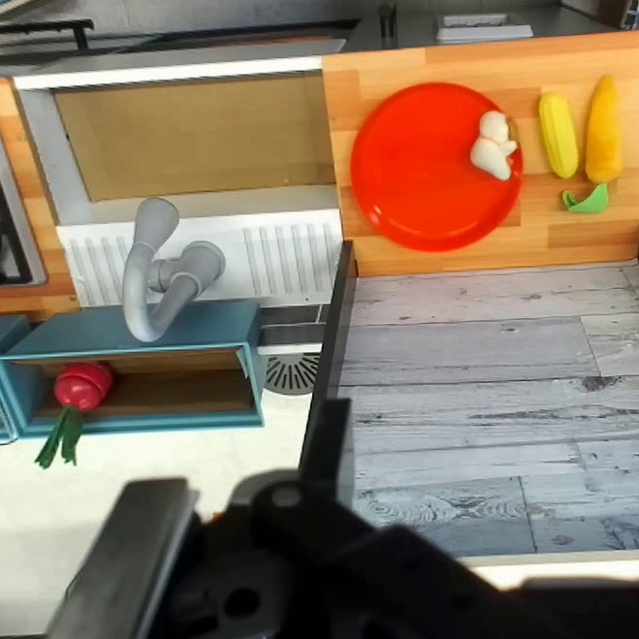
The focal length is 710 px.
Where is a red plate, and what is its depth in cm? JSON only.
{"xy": [433, 203], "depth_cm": 76.0}
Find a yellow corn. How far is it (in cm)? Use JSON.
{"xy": [555, 108], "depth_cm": 70.1}
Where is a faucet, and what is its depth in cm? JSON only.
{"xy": [179, 277], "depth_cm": 72.7}
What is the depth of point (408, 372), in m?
0.63
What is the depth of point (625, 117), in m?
0.72
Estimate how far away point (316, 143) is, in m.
0.83
